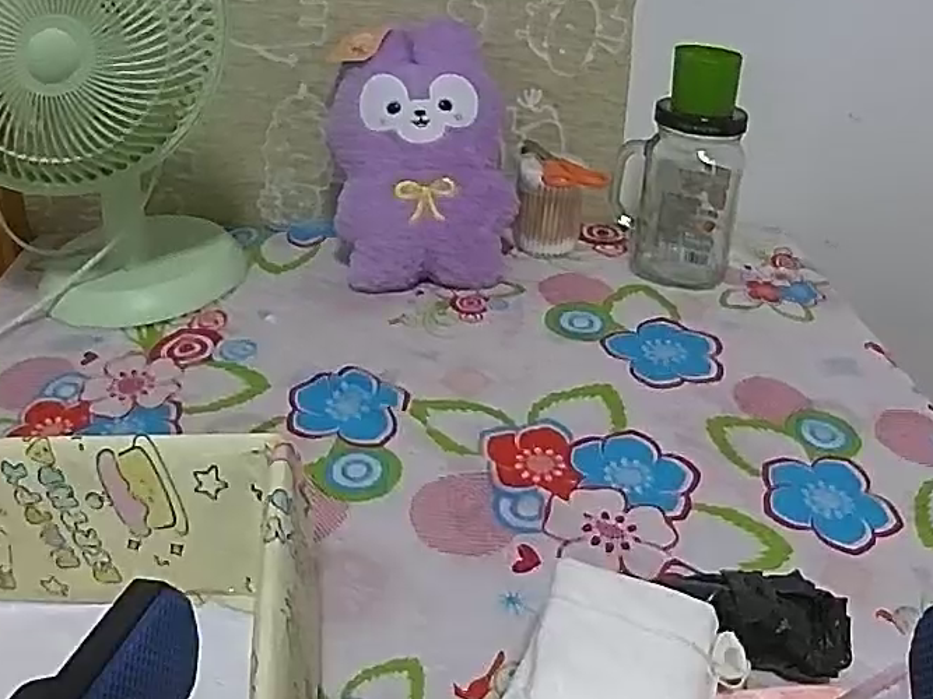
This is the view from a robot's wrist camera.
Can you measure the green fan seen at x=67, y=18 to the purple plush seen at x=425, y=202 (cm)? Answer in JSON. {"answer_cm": 29.3}
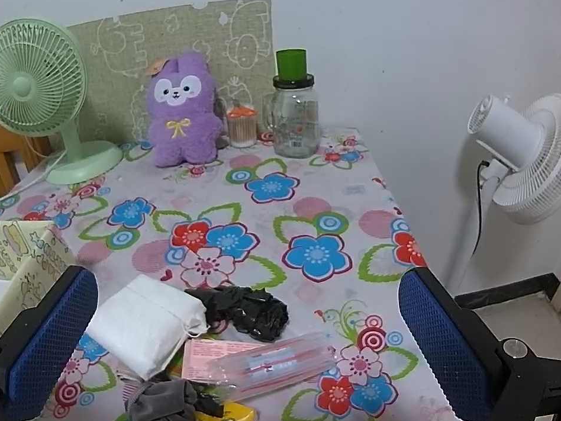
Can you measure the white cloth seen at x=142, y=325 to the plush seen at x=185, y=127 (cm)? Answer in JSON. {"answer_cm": 42.9}
